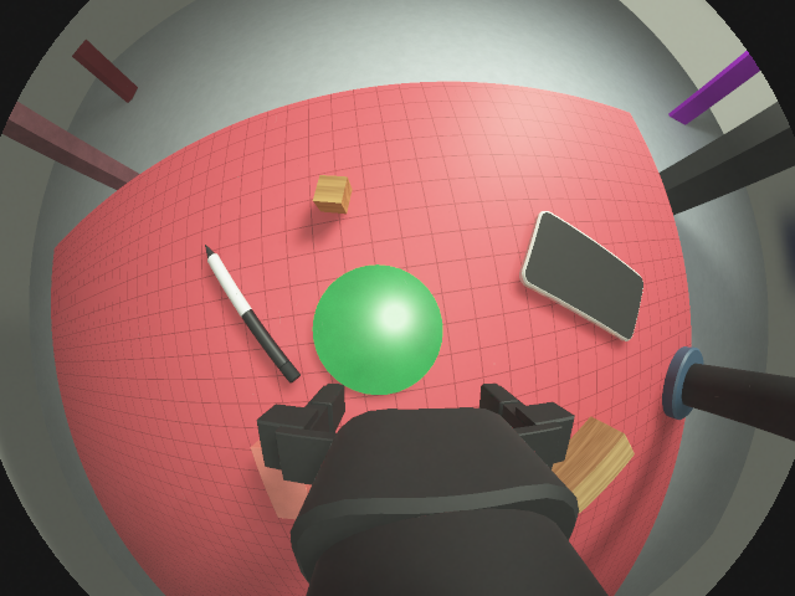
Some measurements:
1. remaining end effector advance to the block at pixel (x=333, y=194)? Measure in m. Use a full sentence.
For the fingertips to be even with the block at pixel (x=333, y=194), the arm must advance 0.024m.
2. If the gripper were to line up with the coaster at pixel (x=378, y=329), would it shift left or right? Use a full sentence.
Horizontally, the coaster at pixel (x=378, y=329) is offset from the gripper to the left.
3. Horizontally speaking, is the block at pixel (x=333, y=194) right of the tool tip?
no
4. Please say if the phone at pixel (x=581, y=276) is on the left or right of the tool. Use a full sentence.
With the gripper as reference, the phone at pixel (x=581, y=276) sits to the right.
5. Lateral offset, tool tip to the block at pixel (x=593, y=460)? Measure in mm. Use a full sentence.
The TCP must translate sideways to align with the block at pixel (x=593, y=460), by 145mm to the right.
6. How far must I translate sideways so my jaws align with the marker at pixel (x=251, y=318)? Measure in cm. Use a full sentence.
For the fingers to line up with the marker at pixel (x=251, y=318), the hand should shift 12.0cm to the left.
